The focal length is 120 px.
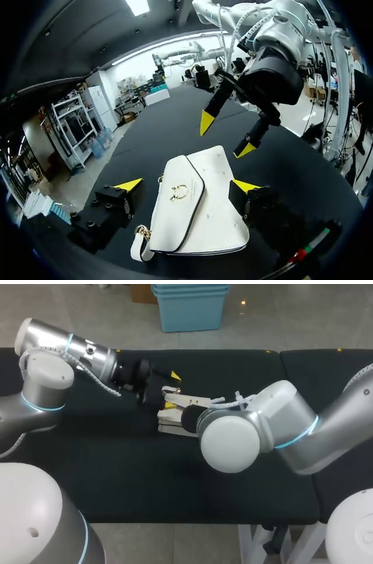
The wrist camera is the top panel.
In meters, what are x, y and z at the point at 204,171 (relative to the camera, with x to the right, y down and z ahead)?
(0.032, 0.056, 0.208)

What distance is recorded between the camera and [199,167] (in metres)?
0.220

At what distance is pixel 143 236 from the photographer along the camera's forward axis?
135 millimetres

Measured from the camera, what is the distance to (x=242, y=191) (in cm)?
8.2

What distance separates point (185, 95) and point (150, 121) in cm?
63.1

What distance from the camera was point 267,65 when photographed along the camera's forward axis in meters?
0.103

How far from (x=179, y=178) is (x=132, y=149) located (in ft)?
1.234

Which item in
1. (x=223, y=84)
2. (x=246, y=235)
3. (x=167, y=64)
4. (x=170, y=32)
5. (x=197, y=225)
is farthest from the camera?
(x=170, y=32)

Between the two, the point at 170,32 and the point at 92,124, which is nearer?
the point at 92,124

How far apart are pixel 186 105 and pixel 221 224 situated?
825mm

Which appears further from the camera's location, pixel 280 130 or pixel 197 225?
pixel 280 130

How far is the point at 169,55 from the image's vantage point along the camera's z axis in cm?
122.3

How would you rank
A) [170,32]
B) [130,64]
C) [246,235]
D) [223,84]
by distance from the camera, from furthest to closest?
[130,64]
[170,32]
[223,84]
[246,235]

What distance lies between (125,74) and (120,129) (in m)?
2.424

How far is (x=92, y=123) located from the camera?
3215 millimetres

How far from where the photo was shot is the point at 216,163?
21.5 centimetres

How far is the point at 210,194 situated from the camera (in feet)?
0.538

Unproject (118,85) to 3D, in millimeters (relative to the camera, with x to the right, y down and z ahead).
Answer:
(-2998, -2358, 4495)

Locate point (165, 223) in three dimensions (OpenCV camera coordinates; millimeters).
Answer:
(-30, 119, 142)

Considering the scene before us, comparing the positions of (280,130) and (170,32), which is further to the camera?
(170,32)

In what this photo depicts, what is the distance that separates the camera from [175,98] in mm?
1282

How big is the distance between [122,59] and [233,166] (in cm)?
585.1

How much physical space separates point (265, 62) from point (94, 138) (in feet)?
11.213
